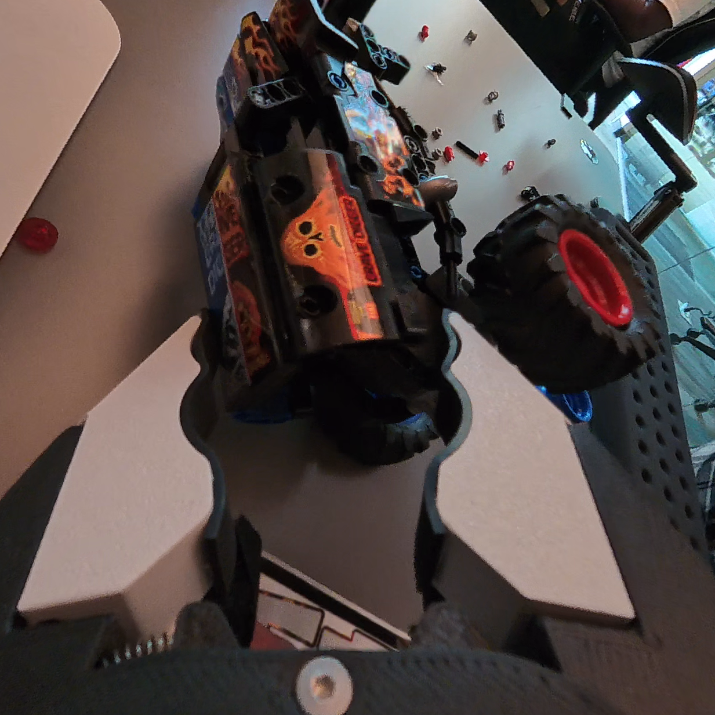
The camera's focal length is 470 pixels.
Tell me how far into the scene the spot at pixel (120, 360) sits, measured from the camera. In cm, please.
15.3 centimetres
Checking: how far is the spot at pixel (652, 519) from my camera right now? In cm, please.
7.5 centimetres
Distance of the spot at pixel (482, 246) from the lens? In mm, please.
144 millimetres
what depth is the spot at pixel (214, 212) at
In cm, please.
14.6 centimetres
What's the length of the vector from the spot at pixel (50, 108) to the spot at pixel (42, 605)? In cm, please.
18.5 centimetres
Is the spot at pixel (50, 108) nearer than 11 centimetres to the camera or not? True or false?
false
